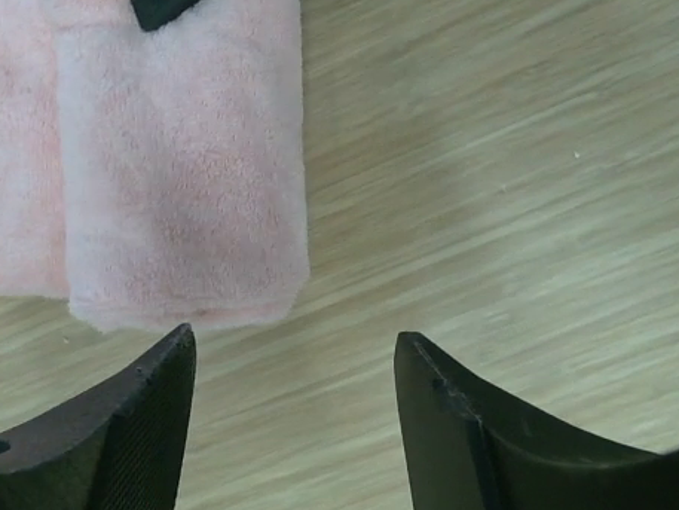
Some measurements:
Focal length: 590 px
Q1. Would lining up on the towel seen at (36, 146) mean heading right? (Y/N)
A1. N

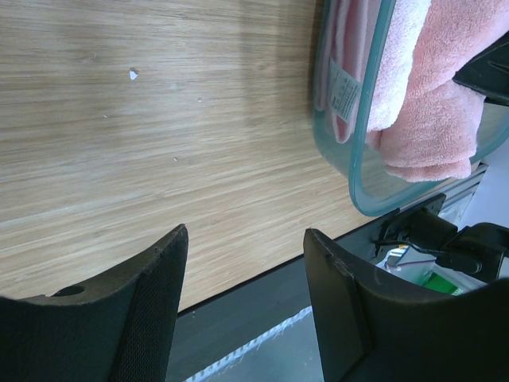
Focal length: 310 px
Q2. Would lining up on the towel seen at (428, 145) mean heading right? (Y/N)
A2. Y

